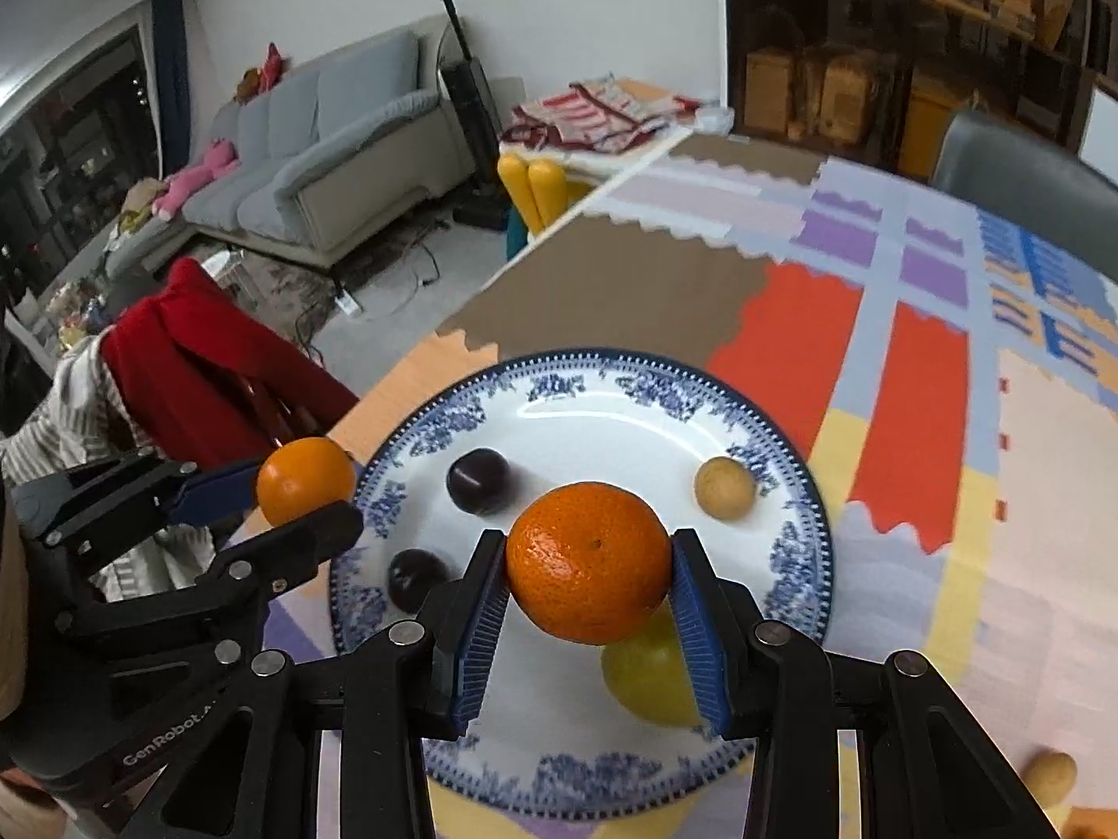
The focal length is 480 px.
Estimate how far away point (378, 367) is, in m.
1.38
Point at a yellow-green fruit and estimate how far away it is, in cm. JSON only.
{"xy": [650, 680], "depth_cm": 12.7}
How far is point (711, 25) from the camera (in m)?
1.05
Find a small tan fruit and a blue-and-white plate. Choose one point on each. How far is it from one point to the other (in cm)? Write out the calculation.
Small tan fruit: pixel (726, 487), depth ~ 18.8 cm
Blue-and-white plate: pixel (800, 540), depth ~ 18.1 cm
Gap across the image ~ 3.9 cm
Depth gap = 18.8 - 18.1 = 0.7 cm
Distance = sqrt(gap across the image**2 + depth gap**2) = sqrt(3.9**2 + 0.7**2) = 4.0 cm
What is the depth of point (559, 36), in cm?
129.9
